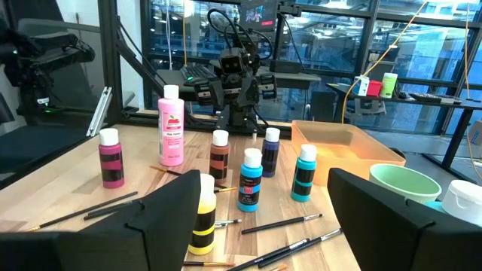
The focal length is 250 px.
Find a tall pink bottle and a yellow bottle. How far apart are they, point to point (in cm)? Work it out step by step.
Tall pink bottle: at (169, 104), depth ≈ 46.6 cm
Yellow bottle: at (201, 245), depth ≈ 29.7 cm
Offset across the image ≈ 21.3 cm
Depth offset = 46.6 - 29.7 = 16.9 cm
Straight-line distance = √(offset across the image² + depth offset²) = √(21.3² + 16.9²) = 27.2 cm
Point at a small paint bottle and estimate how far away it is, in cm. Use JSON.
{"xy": [251, 168], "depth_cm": 36.3}
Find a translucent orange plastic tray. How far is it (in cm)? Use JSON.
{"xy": [350, 150], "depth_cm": 68.8}
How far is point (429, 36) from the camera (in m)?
3.382
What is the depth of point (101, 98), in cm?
67.3
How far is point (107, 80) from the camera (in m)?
0.679
